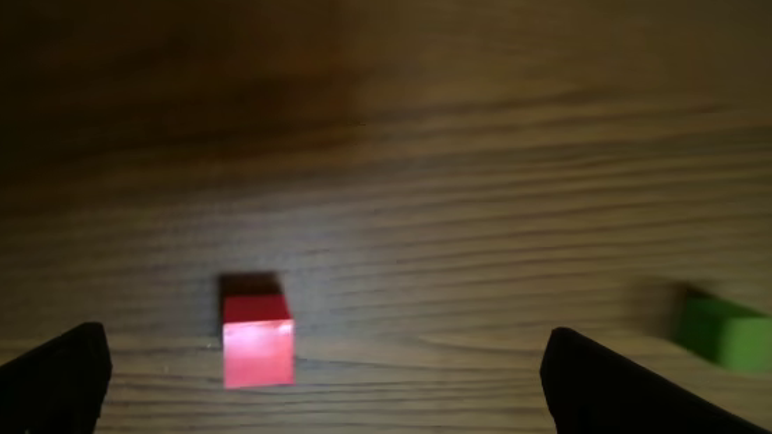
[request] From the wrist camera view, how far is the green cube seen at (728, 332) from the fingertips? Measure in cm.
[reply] 22.5cm
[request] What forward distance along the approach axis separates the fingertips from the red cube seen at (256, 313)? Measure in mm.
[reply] 63mm
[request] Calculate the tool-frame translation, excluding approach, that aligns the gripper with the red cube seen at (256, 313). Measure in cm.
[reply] Left: 2.9cm, down: 4.8cm
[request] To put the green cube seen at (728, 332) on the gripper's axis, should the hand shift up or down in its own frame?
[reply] Down
